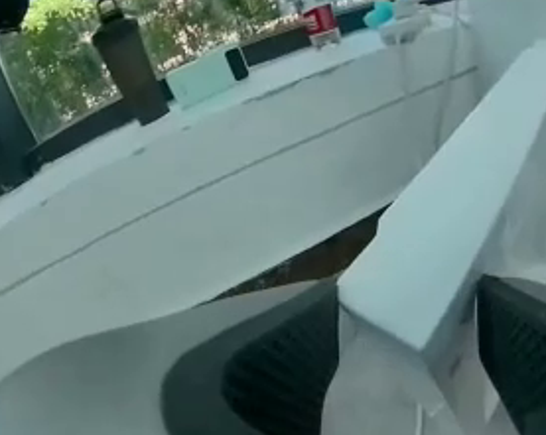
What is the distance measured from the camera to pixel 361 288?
0.100m

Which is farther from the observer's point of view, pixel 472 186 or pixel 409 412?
pixel 409 412

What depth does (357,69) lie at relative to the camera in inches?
15.87

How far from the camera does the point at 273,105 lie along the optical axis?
1.390ft

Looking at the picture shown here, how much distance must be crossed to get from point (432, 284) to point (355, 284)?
0.026 meters

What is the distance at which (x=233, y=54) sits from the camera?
53.5 centimetres

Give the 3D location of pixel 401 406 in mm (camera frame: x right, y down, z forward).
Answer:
(152, 277, 383)

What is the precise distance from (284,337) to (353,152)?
0.445 metres

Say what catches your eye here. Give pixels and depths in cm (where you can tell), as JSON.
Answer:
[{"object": "long white window ledge", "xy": [158, 213]}, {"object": "cabinet door", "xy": [474, 170], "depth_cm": 9.6}]

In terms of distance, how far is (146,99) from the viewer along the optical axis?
1.833 feet

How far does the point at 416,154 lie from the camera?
501 mm

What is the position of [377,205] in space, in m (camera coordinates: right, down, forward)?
(0.194, -0.018, 0.551)

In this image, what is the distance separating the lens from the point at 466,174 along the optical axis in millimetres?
97

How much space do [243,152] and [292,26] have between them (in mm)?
348

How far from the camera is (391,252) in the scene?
0.325 ft

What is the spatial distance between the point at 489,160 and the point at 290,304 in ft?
0.298

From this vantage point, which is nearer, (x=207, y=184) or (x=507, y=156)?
(x=507, y=156)

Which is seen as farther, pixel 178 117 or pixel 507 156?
pixel 178 117
